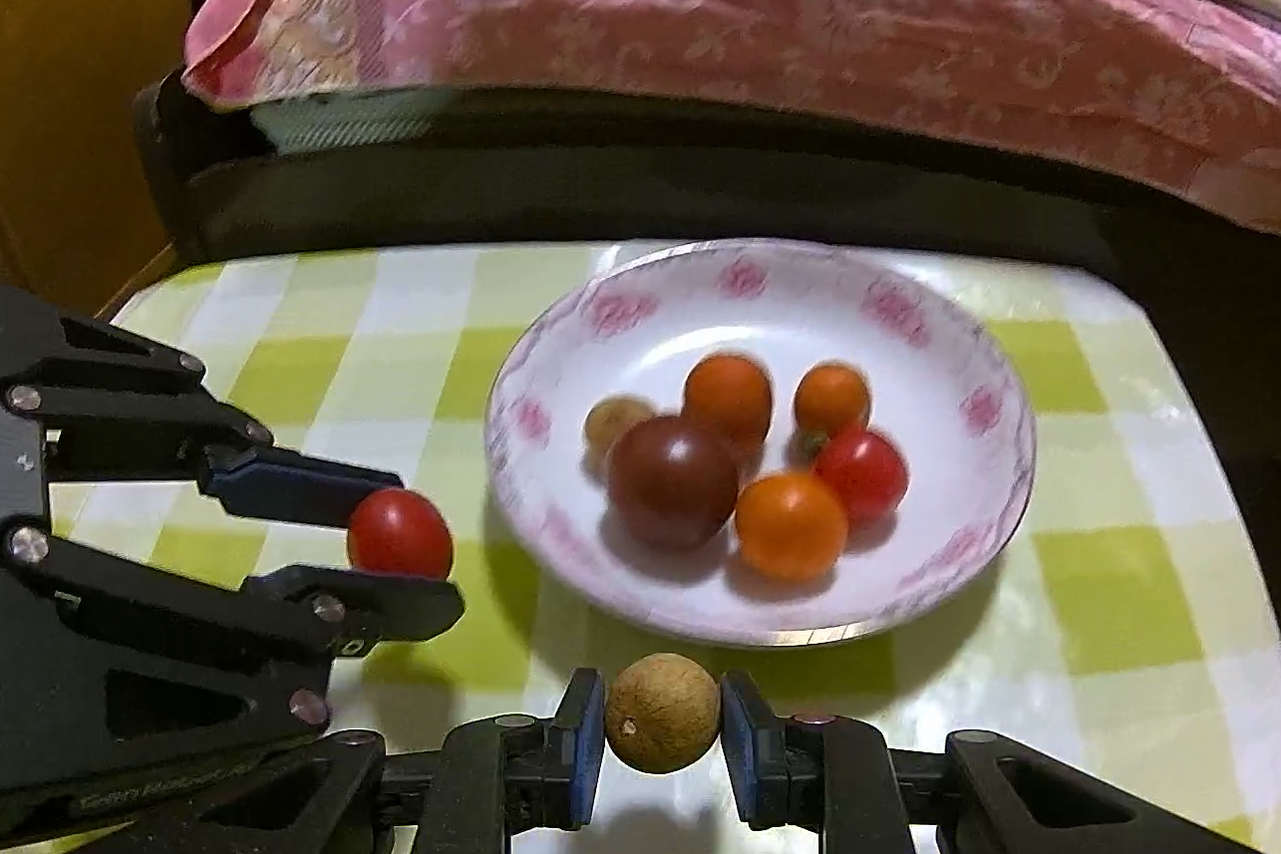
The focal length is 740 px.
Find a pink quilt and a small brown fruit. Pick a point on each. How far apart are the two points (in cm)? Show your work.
Pink quilt: at (766, 17), depth ≈ 26.8 cm
Small brown fruit: at (616, 423), depth ≈ 23.9 cm
Offset across the image ≈ 19.5 cm
Depth offset = 26.8 - 23.9 = 2.9 cm
Total distance = sqrt(offset across the image^2 + depth offset^2) = sqrt(19.5^2 + 2.9^2) = 19.7 cm
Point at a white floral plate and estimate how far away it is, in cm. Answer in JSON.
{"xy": [985, 406], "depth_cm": 23.9}
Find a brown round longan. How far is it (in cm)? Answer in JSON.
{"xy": [663, 711], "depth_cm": 12.9}
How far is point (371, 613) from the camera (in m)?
0.146
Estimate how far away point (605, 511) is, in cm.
24.1
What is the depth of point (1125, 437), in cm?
25.4
